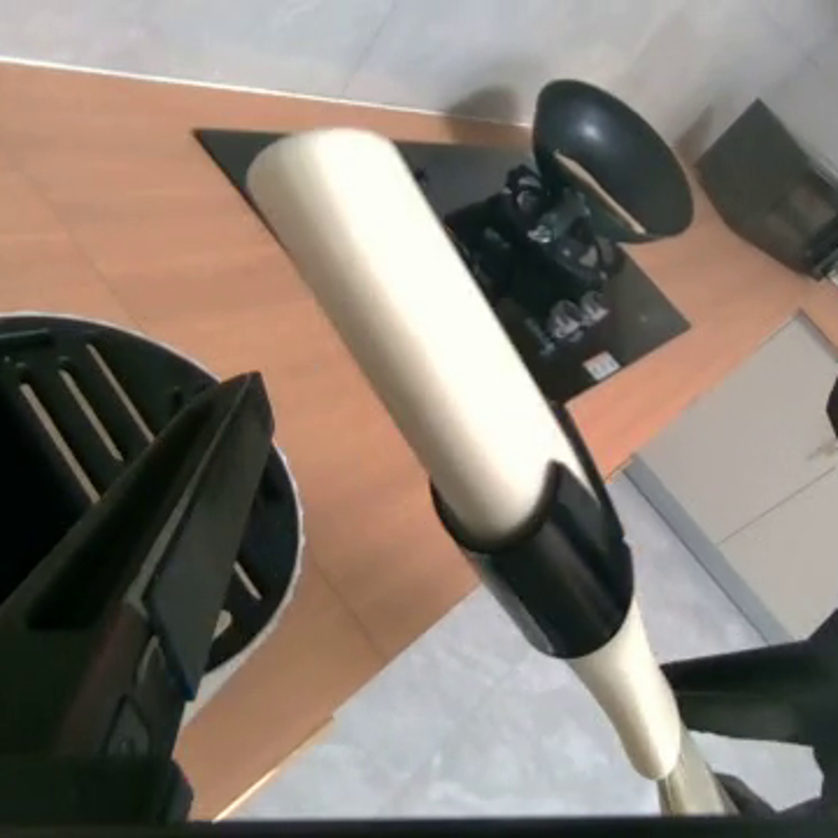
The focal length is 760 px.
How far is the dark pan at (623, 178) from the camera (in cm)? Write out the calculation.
Physical size: about 26.7 cm
Opposite edges: (540, 95), (678, 234)
Size in the image = sqrt((678 - 540)^2 + (234 - 95)^2) = 196 px
Depth = focal length * physical size / size in the image = 760 * 26.7 / 196 = 103.5 cm
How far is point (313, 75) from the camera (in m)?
0.872
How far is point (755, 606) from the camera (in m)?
2.117
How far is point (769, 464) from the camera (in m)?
1.973
